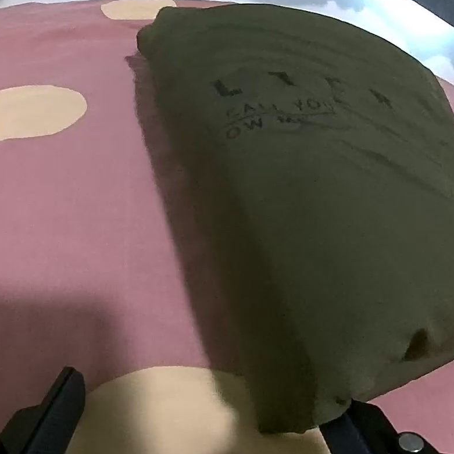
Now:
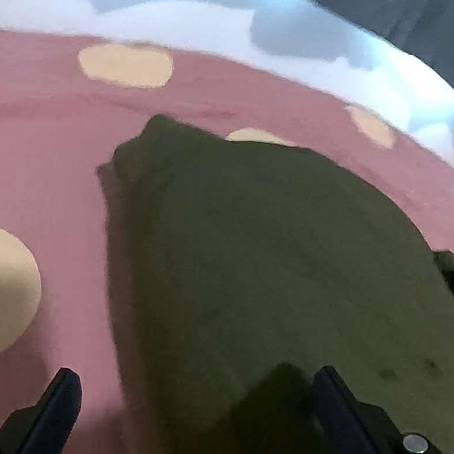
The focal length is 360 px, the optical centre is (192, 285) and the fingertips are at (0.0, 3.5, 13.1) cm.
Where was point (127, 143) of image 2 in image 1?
[144, 28]
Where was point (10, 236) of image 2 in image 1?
[64, 89]
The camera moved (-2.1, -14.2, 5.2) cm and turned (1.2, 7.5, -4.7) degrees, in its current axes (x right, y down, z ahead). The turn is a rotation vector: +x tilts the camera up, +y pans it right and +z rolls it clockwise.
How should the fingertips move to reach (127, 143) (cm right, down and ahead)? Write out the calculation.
In image 1: (144, 28)
Lens distortion: too large to triangulate
Depth ≈ 23.8 cm
Right of the camera ≈ -4.7 cm
Down from the camera ≈ -10.1 cm
From the fingertips = (right, down, depth) - fingertips = (-4.7, -10.1, 23.8) - (0.0, 3.5, 13.1) = (-4.7, -13.6, 10.7) cm
Would closing now pinch that exact spot? no
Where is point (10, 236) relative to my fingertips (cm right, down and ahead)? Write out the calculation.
In image 1: (64, 89)
Lens distortion: too large to triangulate
Depth ≈ 17.9 cm
Right of the camera ≈ -10.0 cm
Down from the camera ≈ -2.7 cm
From the fingertips = (right, down, depth) - fingertips = (-10.0, -2.7, 17.9) - (0.0, 3.5, 13.1) = (-10.0, -6.2, 4.8) cm
Would closing now pinch that exact spot? no
